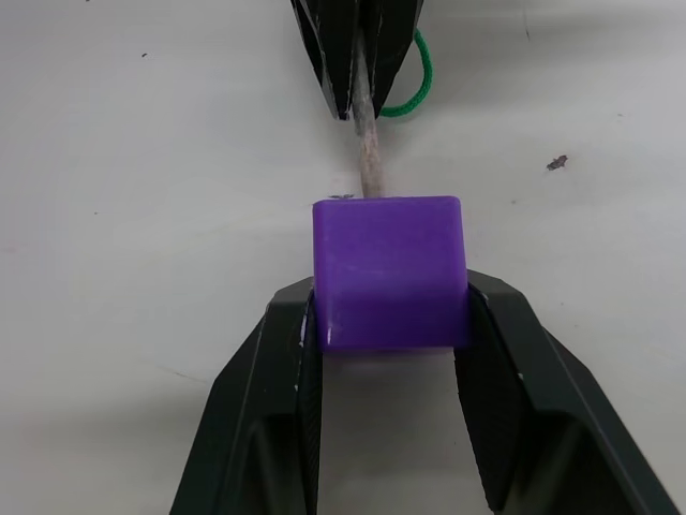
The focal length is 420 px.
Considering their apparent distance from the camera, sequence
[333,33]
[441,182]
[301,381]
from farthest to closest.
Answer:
[441,182] > [333,33] > [301,381]

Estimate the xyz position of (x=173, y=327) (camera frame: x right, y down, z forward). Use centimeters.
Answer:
(-4.1, 1.8, 10.1)

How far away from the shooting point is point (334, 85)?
3.75 inches

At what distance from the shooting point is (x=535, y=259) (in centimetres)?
10.9

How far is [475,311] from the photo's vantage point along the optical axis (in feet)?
0.250

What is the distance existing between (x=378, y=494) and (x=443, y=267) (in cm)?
4.2

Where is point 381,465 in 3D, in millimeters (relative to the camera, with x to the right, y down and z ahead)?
(7, 39, 78)

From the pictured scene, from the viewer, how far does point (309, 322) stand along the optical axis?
74mm

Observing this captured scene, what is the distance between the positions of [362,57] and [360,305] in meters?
0.057

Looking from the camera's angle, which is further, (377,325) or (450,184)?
(450,184)

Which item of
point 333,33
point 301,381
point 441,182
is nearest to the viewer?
point 301,381

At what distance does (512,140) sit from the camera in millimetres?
120

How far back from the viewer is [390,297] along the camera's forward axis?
7.7cm

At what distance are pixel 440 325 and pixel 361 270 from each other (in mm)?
17

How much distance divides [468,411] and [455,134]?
7.5 cm

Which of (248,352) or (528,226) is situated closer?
(248,352)

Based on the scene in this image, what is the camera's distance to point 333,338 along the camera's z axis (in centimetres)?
7.6

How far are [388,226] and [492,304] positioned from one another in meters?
0.023

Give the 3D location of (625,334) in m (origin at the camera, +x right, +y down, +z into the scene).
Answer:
(0.070, 0.020, 0.103)

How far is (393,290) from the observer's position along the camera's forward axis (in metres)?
0.077

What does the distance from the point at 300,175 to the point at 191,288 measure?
41mm

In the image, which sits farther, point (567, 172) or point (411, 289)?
point (567, 172)

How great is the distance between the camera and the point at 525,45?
5.11 inches
